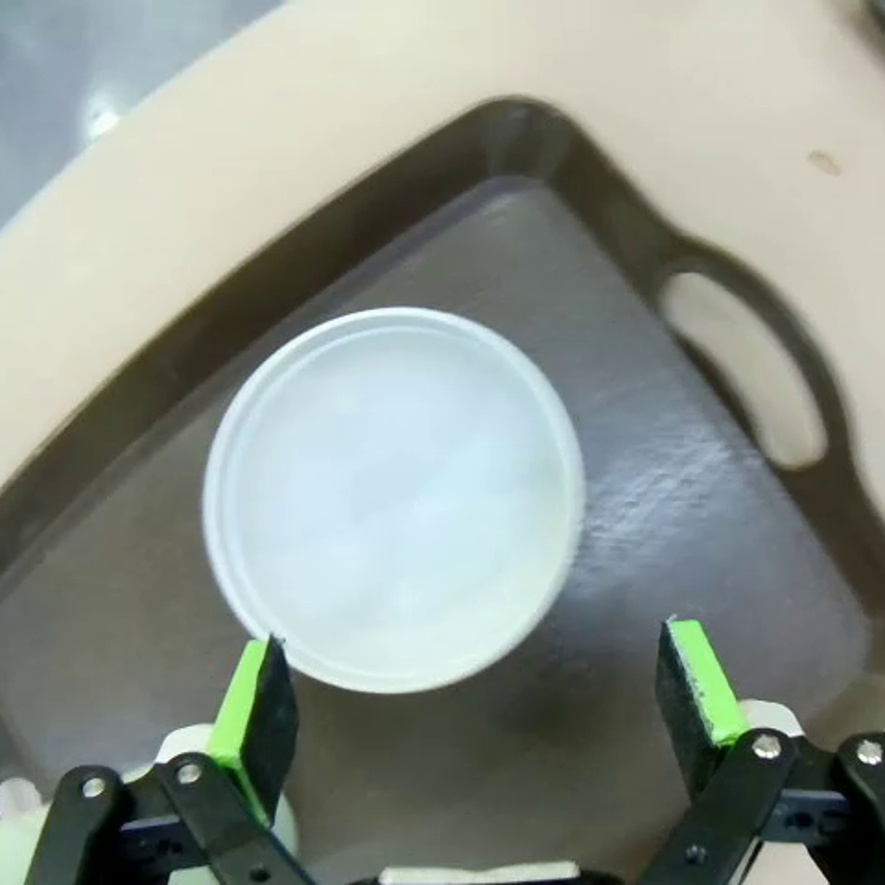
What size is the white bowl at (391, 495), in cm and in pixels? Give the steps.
Physical span ≈ 11.5 cm
Edges: (331, 685), (454, 316)
Span in pixels = √((454 - 331)² + (685 - 316)²) = 389 px
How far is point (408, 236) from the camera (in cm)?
25.6
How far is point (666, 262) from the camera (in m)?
0.23
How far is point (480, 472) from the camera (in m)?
0.23
